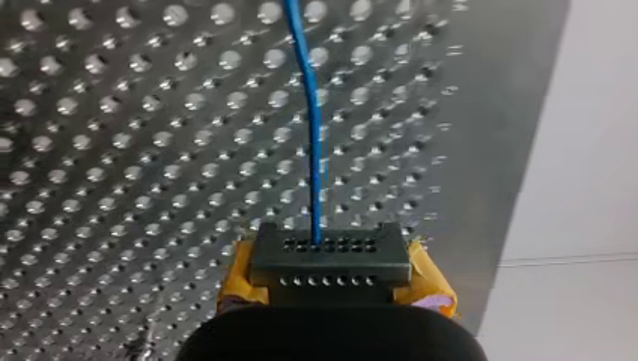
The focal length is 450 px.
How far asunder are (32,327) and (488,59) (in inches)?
13.24

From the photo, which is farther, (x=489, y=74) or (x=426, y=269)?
(x=489, y=74)

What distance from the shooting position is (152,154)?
0.237 metres

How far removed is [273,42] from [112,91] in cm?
8.0

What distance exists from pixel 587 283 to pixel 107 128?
3.039ft

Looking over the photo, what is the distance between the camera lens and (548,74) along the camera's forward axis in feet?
0.722

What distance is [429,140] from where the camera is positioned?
239 millimetres

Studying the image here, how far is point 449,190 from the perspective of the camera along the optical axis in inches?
10.23

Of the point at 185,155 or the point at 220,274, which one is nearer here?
the point at 185,155

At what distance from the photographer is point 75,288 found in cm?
29.5

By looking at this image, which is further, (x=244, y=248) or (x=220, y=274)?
(x=220, y=274)

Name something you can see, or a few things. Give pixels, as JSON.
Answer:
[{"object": "blue cable", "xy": [312, 127]}]

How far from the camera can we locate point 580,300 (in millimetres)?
896

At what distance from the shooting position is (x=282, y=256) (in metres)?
0.118

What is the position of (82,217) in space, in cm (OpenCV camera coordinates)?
(-13.7, 1.4, 26.0)

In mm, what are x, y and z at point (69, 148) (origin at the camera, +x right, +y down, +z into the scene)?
(-128, -23, 233)

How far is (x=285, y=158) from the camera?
9.53 inches

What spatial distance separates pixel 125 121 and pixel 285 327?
18.2cm
